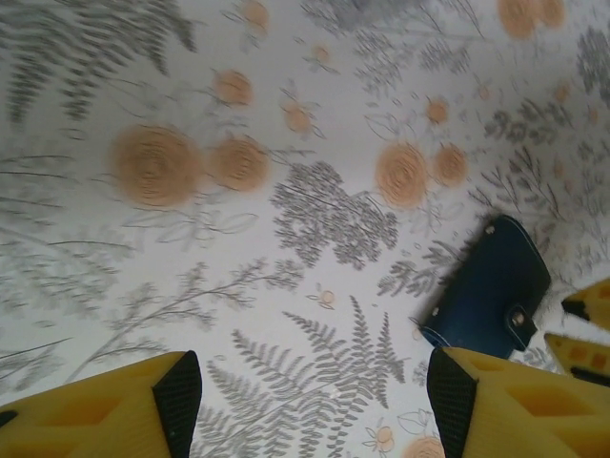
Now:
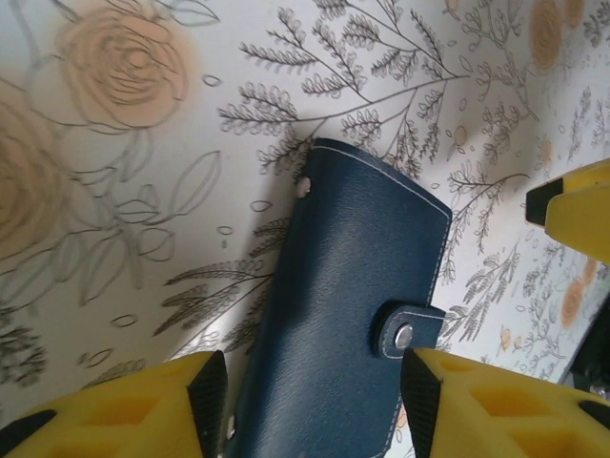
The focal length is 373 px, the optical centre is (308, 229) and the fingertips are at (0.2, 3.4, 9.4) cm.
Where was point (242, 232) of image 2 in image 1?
[460, 238]
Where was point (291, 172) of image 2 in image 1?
[483, 225]
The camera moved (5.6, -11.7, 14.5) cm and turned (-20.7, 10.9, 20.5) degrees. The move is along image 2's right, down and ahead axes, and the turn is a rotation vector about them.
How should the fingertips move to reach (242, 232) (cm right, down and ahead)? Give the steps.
In image 1: (460, 238)
Lens distortion: small
Without the rotation = (460, 238) rotated by (20.7, -10.9, -20.5) degrees = (361, 60)
Disparity in y = 60 - 232 = -172 px
Pixels from centre = 60 - 229 = -169 px
Depth = (focal length * move down - pixels from centre * move ahead) / disparity = (373 * (-11.7) - (-169) * 14.5) / (-172) = (-4364.1 - (-2450.5)) / (-172) = -1913.6 / (-172) = 11.1 cm
Right of the camera = (x - centre x) * depth / focal length = (242 - 308) * 11.1 / 373 = -2.0 cm
Down from the camera = (y - centre y) * depth / focal length = (232 - 229) * 11.1 / 373 = 0.1 cm
From the fingertips = (right, down, depth) - fingertips = (-2.0, 0.1, 11.1) - (0.2, 3.4, 9.4) = (-2.2, -3.3, 1.7) cm
Between the fingers? no
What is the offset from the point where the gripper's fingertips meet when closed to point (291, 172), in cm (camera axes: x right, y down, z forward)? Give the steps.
In image 1: (483, 225)
Lens distortion: small
Without the rotation = (483, 225) rotated by (20.7, -10.9, -20.5) degrees = (379, 38)
Disparity in y = 38 - 172 = -134 px
Pixels from centre = 38 - 229 = -191 px
Depth = (focal length * move down - pixels from centre * move ahead) / disparity = (373 * (-11.7) - (-191) * 14.5) / (-134) = (-4364.1 - (-2769.5)) / (-134) = -1594.6 / (-134) = 11.9 cm
Right of the camera = (x - centre x) * depth / focal length = (291 - 308) * 11.9 / 373 = -0.5 cm
Down from the camera = (y - centre y) * depth / focal length = (172 - 229) * 11.9 / 373 = -1.8 cm
From the fingertips = (right, down, depth) - fingertips = (-0.5, -1.8, 11.9) - (0.2, 3.4, 9.4) = (-0.7, -5.2, 2.5) cm
Between the fingers? no
